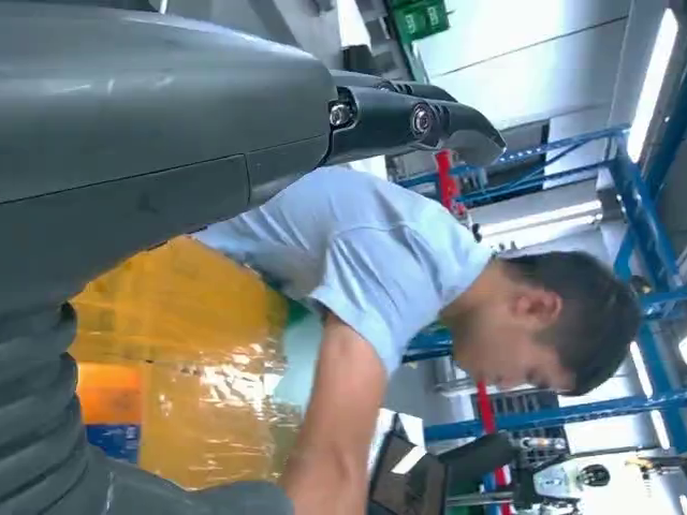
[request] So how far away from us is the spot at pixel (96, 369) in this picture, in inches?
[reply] 13.9 in
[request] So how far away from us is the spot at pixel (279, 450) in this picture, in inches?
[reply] 23.0 in
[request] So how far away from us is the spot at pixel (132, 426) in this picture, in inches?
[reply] 14.8 in
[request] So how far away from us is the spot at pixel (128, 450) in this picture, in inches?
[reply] 14.4 in
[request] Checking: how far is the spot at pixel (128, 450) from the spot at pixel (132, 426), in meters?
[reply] 0.018 m
